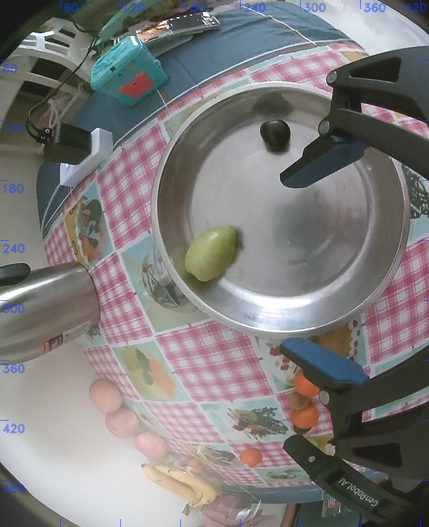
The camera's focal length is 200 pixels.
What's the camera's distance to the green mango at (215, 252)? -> 16.6 centimetres
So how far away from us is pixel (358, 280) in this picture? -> 14.9 centimetres
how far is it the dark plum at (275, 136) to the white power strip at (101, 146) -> 21.9 centimetres
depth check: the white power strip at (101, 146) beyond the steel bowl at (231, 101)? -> yes
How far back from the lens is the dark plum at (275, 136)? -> 14.6 centimetres
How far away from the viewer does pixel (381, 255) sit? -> 13.5 centimetres
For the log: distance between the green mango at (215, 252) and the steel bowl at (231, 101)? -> 14.1 centimetres
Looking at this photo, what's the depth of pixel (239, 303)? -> 18.5 centimetres
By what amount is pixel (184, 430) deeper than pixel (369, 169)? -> 13.2 centimetres
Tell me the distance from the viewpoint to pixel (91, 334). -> 29.3 centimetres
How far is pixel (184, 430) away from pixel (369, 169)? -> 45.7 centimetres
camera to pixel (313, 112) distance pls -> 13.6 centimetres
